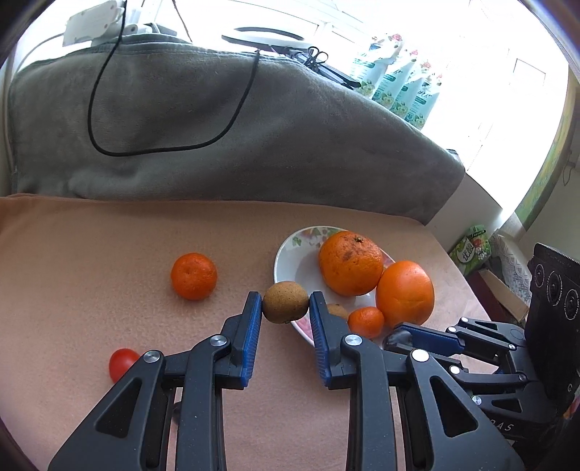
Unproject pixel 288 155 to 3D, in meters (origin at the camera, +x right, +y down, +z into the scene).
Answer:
(0.003, -0.096, 0.241)

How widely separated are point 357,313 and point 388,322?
35 mm

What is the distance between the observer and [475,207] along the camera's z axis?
0.53 metres

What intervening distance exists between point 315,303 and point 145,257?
0.571 ft

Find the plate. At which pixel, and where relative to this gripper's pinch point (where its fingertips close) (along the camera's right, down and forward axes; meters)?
(290, 259), offset (0.004, -0.016, 0.093)

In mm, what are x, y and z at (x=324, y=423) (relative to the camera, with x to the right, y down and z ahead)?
(31, 145, 131)

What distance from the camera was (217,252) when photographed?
0.23 metres

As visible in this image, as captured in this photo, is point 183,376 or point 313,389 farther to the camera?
point 313,389

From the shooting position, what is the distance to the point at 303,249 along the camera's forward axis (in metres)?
0.24

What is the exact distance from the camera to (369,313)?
187 millimetres

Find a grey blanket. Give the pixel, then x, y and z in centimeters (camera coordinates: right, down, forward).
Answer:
(253, 126), at (-3.4, -11.8, 21.0)

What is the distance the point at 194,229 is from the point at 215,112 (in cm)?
12.9

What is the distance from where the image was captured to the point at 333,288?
0.22 m

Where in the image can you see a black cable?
(118, 154)

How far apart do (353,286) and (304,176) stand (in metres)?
0.15

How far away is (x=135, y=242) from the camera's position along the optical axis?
0.640 ft

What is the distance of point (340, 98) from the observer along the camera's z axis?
0.21 metres

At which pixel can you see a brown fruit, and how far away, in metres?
(285, 301), 0.115 metres

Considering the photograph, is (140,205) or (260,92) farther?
(140,205)

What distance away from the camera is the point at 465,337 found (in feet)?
0.38

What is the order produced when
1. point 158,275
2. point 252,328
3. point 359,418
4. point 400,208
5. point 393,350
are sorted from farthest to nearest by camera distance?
point 400,208 → point 158,275 → point 393,350 → point 252,328 → point 359,418
